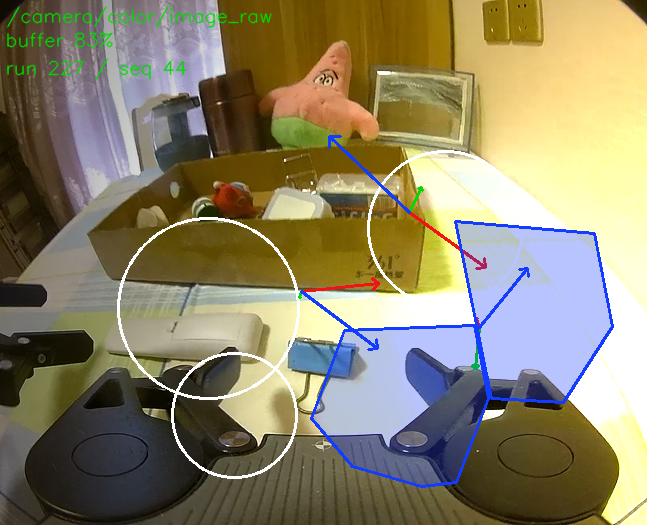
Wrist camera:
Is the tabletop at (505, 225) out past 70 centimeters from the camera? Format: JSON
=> {"result": false}
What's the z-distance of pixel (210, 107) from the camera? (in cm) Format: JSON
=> {"result_cm": 47.5}
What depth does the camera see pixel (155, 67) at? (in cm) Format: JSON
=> {"result_cm": 105.1}
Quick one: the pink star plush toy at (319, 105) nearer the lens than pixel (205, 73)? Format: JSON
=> {"result": true}
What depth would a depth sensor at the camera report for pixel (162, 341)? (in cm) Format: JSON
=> {"result_cm": 20.2}
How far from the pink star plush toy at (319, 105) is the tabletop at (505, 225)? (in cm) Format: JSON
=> {"result_cm": 36.1}
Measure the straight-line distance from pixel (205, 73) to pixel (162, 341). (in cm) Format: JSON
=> {"result_cm": 149.2}
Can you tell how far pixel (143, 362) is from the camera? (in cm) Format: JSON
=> {"result_cm": 20.4}
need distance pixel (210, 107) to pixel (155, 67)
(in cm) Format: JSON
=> {"result_cm": 111.8}
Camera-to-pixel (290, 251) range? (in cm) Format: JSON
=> {"result_cm": 22.7}
